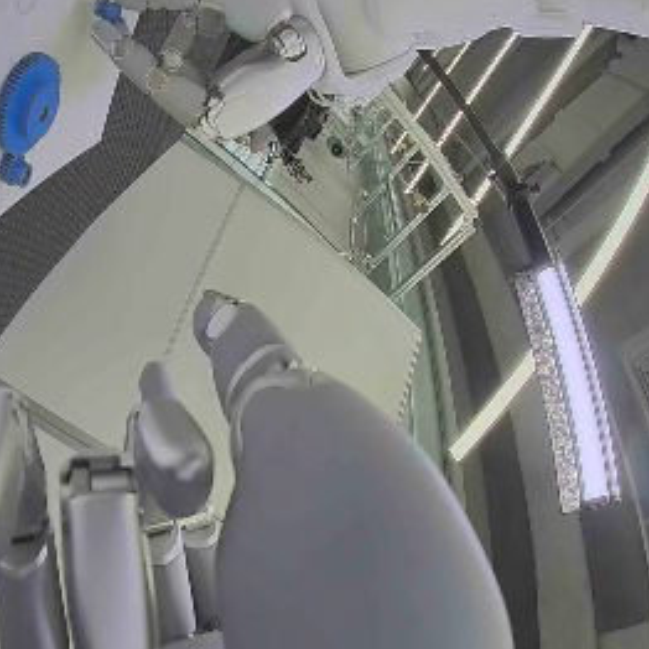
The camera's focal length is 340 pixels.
1. What's the straight distance from point [479, 464] over to point [352, 330]? Give it in millimeters.
Approx. 1332mm.
2. What's the straight distance from point [8, 214] over to point [362, 357]? Give it in millimeters.
Approx. 989mm.
3. What's the straight distance from point [167, 179] over to point [417, 241]? Give it in millimeters.
Approx. 1878mm.
4. Depth to point [362, 357], please. Give it in millimeters.
Approx. 1094mm.
5. Which one is closer up, point [479, 464] or point [8, 214]?
Point [8, 214].
